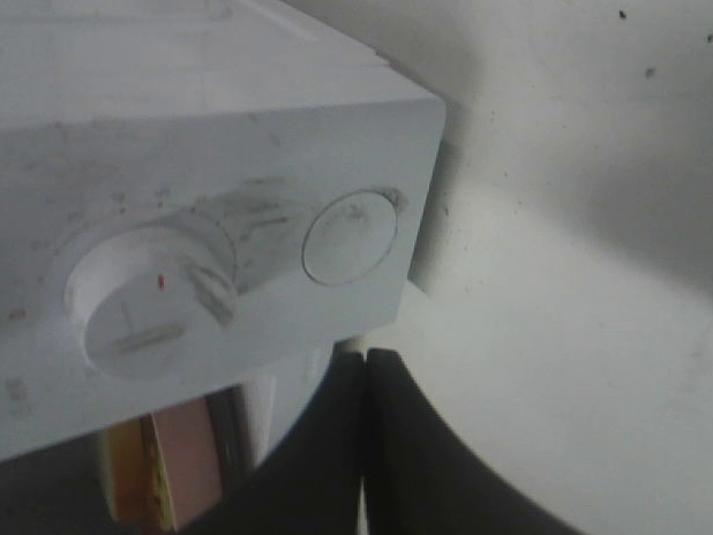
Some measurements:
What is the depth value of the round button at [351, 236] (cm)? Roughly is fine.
18 centimetres
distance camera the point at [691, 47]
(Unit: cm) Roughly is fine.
13 centimetres
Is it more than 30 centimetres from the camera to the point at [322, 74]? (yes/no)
no
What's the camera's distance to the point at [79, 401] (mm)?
158 millimetres
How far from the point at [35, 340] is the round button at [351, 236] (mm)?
89 millimetres
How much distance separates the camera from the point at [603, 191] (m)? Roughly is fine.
0.16 metres
